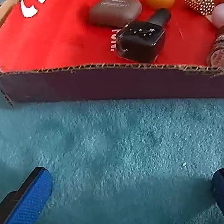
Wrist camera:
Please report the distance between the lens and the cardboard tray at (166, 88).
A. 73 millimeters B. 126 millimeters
B
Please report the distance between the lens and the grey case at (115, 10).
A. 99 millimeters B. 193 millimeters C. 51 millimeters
B
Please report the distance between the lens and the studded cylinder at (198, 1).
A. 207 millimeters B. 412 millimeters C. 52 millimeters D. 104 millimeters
A
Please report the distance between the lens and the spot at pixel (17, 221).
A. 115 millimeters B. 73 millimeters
B
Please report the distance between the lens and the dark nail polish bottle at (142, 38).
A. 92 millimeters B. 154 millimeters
B
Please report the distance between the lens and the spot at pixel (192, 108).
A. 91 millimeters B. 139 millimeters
B
